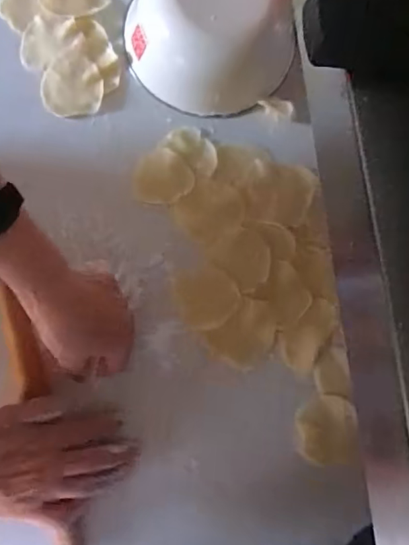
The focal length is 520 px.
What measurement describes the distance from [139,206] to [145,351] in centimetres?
15.1

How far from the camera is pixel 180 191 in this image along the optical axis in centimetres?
55.2

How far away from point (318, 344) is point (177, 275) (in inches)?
6.27

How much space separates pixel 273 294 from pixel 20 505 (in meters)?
0.31

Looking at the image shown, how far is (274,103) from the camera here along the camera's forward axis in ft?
1.86

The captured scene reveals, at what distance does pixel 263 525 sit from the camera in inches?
21.11

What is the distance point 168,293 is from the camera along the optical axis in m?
0.55

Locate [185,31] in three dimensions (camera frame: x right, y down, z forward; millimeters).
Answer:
(-20, -253, 515)

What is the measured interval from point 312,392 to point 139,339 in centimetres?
18.1

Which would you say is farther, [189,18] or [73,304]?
[189,18]

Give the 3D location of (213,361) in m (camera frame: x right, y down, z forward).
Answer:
(0.007, 0.087, 0.545)

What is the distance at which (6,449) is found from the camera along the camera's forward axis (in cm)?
45.0

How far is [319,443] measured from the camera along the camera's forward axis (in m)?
0.55

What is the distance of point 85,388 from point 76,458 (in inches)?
2.42

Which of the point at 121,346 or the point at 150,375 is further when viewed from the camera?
the point at 150,375

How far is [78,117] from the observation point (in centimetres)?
54.5

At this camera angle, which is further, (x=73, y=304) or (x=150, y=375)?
(x=150, y=375)

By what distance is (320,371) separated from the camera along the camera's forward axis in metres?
0.56

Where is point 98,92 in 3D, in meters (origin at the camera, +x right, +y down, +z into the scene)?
(-0.119, -0.203, 0.549)

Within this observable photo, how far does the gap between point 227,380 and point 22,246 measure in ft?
0.83

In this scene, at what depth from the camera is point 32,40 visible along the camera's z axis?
0.55 metres
